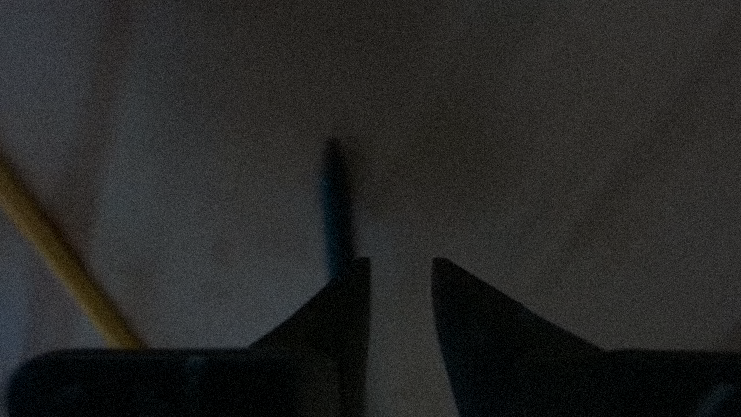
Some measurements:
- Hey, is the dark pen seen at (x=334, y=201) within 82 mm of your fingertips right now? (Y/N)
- Y
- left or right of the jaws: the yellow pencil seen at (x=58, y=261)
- left
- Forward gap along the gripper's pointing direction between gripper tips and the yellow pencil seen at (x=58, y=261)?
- 30 mm
